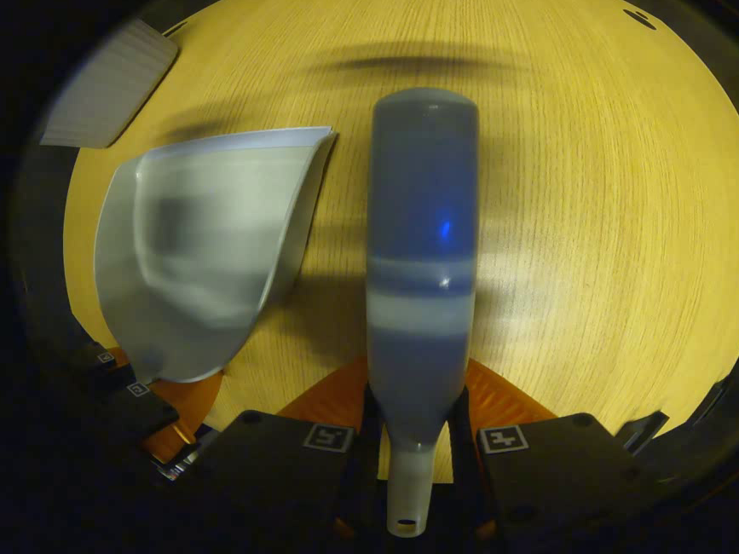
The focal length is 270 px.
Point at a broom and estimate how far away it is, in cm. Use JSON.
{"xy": [421, 230], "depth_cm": 7.6}
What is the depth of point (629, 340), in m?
0.123
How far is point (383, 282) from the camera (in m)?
0.082
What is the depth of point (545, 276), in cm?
12.6
